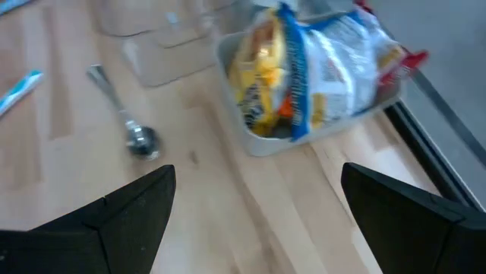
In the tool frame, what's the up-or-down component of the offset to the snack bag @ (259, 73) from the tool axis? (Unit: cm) In the wrist view, the vertical jog that puts the tool tip in line with the snack bag @ (259, 73) is 2.6 cm up.
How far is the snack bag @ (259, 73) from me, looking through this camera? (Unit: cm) The snack bag @ (259, 73) sits 24.4 cm from the camera.
